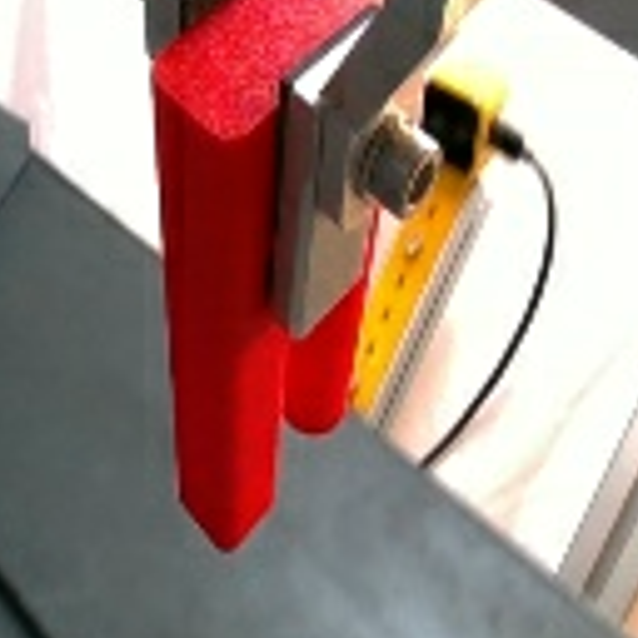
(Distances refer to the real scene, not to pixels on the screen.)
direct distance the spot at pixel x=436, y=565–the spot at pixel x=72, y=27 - 57.6cm
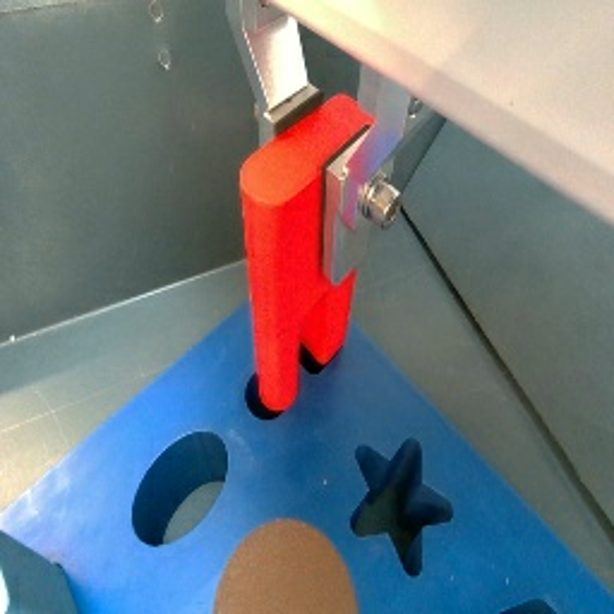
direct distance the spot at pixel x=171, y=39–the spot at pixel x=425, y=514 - 24.5cm
